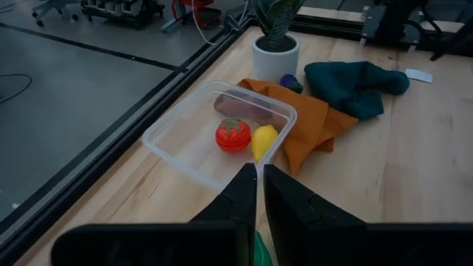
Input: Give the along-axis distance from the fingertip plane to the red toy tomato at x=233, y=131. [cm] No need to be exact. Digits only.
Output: 23
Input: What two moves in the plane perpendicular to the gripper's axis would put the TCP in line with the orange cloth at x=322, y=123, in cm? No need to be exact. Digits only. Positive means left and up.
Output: (-11, -5)
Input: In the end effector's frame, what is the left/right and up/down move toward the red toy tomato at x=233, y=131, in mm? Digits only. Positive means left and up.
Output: (17, -59)
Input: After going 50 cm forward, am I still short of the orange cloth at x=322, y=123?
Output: no
